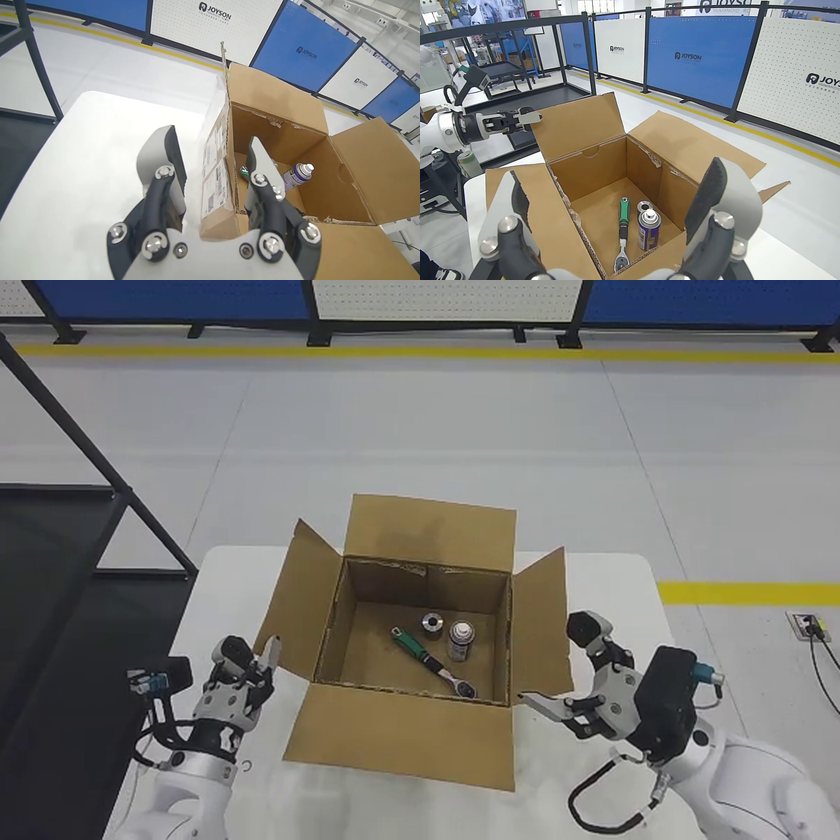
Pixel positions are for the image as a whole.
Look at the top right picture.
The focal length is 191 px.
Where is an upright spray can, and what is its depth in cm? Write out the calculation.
Location: (648, 229)
Edge pixels: (638, 229), (659, 229)
Span in pixels = 659 - 638 = 21 px
True span ~ 3.9 cm
Distance = focal length * true span / span in pixels = 191 * 3.9 / 21 = 35.5 cm
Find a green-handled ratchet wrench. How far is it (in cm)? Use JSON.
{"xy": [622, 231], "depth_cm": 43.2}
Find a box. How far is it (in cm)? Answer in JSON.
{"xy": [582, 128], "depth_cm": 47.7}
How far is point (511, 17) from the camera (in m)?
3.34
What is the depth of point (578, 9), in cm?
436.1
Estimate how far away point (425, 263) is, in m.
0.72
